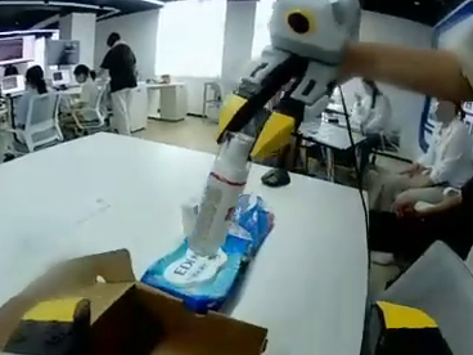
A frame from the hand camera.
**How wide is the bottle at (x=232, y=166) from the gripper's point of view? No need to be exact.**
The bottle at (x=232, y=166): about 3 cm.

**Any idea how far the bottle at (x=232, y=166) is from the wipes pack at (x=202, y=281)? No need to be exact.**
It comes to 20 cm.

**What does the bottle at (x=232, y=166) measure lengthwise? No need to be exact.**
That's around 11 cm.

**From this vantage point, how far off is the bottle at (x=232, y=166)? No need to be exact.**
Approximately 22 cm.

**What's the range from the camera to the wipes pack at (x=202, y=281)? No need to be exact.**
Its depth is about 35 cm.

